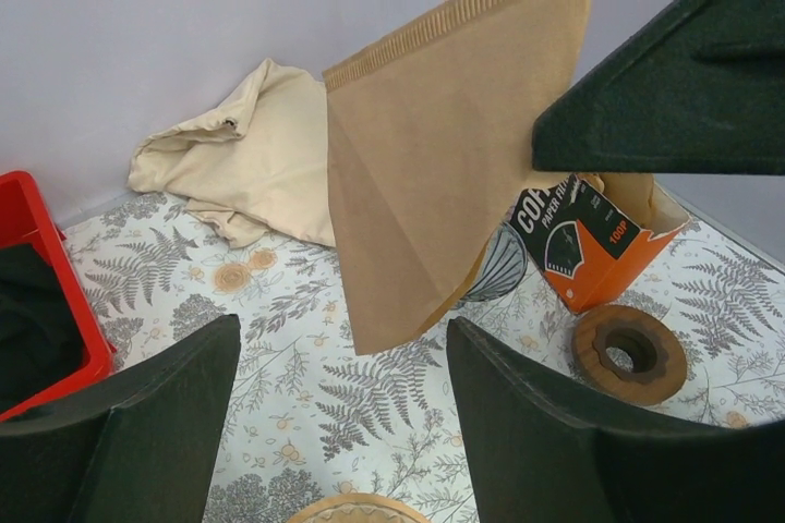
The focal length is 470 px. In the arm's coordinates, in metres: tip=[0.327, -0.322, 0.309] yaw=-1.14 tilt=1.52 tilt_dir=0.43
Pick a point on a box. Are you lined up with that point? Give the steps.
Box: at (591, 250)
Where the gripper would land if lowered straight down: (349, 504)
Error right in the image ≈ 0.227 m
Error up in the image ≈ 0.201 m
Image right, in the arm's axes = (cos(yaw), sin(yaw)) = (cos(-1.14), sin(-1.14)) = (0.418, -0.909)
Image up, in the arm's axes = (-sin(yaw), cos(yaw)) = (0.909, 0.418)
Move = error right × image right + error up × image up = 0.227 × (0.418, -0.909) + 0.201 × (0.909, 0.418) = (0.278, -0.122) m
New position = tip + move = (0.327, -0.322) + (0.278, -0.122) = (0.605, -0.444) m
Distance to move = √(0.278² + (-0.122)²) = 0.304 m
Lined up (within 0.02 m)? 0.304 ≥ 0.02, so no
